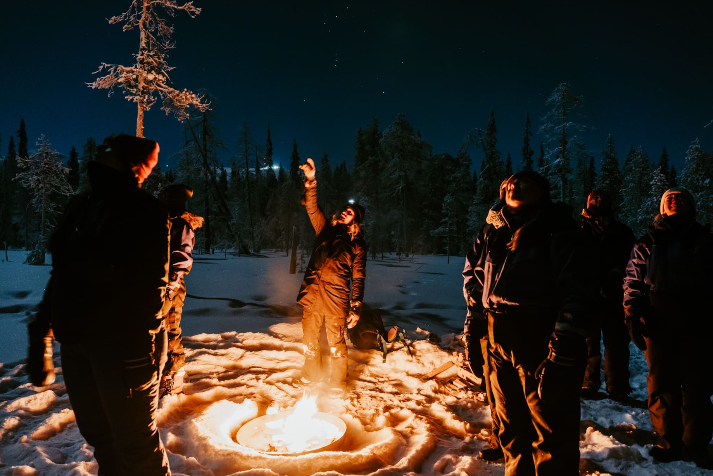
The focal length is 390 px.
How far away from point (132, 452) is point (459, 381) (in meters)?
4.30

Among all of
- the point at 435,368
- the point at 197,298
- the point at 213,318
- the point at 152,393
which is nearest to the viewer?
the point at 152,393

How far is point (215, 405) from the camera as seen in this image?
14.5 ft

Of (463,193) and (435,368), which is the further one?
(463,193)

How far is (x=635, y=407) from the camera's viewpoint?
4.84 meters

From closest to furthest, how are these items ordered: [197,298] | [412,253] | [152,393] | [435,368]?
[152,393]
[435,368]
[197,298]
[412,253]

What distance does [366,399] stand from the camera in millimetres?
4987

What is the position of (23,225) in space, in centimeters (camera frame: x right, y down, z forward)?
(-3636, -135, 4156)

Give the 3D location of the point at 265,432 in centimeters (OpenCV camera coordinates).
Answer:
(-96, 204, 410)

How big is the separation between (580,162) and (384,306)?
33.8 m

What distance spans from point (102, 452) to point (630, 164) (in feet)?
188

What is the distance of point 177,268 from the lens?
4262 mm

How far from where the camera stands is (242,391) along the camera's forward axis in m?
5.10

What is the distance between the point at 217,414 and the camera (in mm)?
4288

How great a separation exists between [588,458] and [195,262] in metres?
22.9

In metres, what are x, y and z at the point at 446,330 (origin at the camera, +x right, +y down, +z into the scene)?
(2.27, 2.32, 9.90)

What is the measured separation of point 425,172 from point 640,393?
3543 cm

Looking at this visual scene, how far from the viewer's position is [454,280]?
18975 mm

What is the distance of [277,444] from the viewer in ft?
12.7

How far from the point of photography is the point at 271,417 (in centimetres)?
426

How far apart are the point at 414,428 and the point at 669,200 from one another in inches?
136

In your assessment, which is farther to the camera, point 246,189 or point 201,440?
point 246,189
